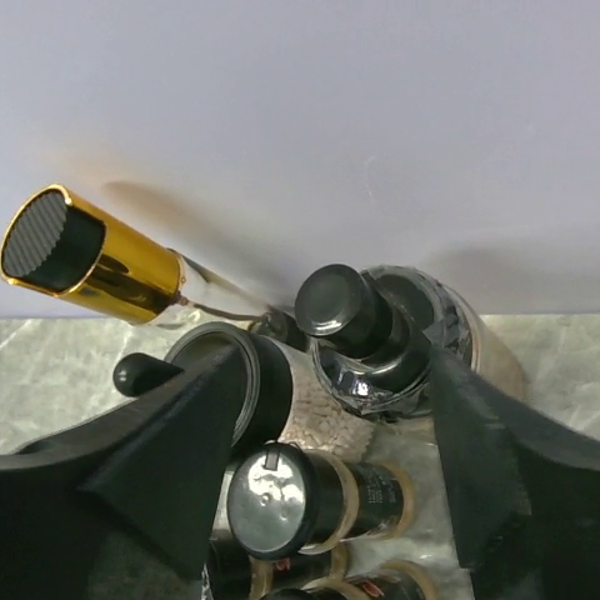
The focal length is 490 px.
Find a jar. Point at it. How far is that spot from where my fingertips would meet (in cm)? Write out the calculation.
Where the fingertips would meet: at (332, 358), depth ≈ 14.9 cm
Jar: at (295, 500), depth ≈ 17.4 cm
Forward = object depth − fingertip depth = 17.4 − 14.9 = 2.5 cm
Right of the fingertips ≈ -1.4 cm
Down from the fingertips ≈ 5.4 cm
Total distance = √(forward² + right² + down²) = √(2.5² + (-1.4)² + 5.4²) = 6.1 cm
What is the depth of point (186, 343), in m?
0.219
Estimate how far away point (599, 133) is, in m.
0.133
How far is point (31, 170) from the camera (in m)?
0.210
